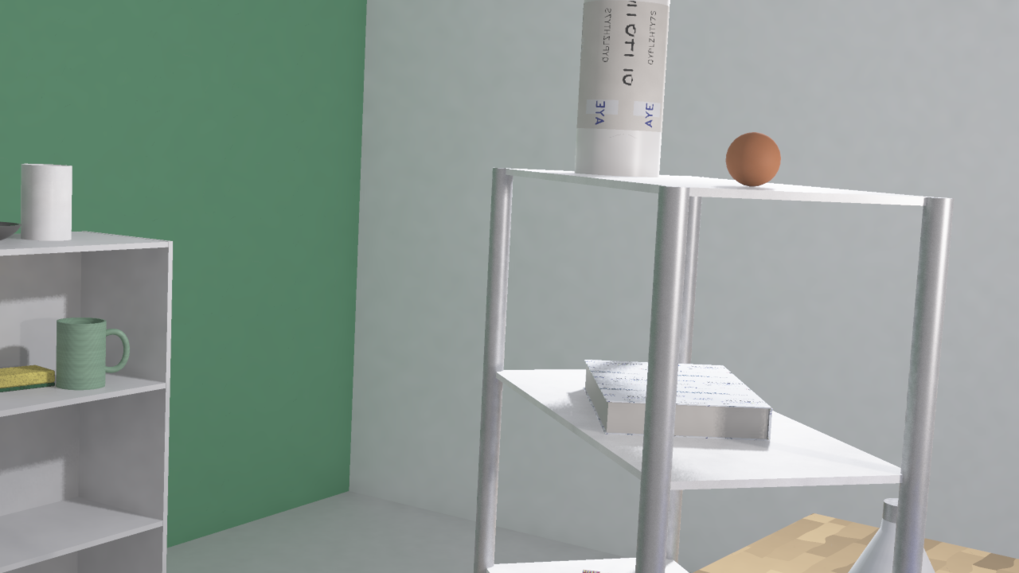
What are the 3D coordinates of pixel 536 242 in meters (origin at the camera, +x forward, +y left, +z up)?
(4.310, -0.091, 0.151)

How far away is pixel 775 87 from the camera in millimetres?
3819

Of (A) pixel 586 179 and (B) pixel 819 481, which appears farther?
(A) pixel 586 179

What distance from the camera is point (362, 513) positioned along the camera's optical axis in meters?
4.547

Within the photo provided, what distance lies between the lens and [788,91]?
3.799m

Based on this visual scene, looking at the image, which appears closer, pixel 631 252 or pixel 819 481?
pixel 819 481

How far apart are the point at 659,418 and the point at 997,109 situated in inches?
117.69

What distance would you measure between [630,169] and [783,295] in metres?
2.846

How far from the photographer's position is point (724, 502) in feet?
13.123

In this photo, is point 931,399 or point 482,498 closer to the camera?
point 931,399

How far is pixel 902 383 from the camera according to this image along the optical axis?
3.673m

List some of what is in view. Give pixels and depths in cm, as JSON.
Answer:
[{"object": "ball", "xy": [753, 159], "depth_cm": 91.0}]

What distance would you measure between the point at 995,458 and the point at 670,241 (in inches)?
120.12

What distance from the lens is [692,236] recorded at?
1267 millimetres

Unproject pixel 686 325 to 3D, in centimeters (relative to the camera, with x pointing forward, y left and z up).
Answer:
(127.6, -17.9, -4.0)

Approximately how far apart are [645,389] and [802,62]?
2.943 metres

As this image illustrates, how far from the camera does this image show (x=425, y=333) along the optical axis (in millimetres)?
4587

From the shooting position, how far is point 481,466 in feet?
4.066
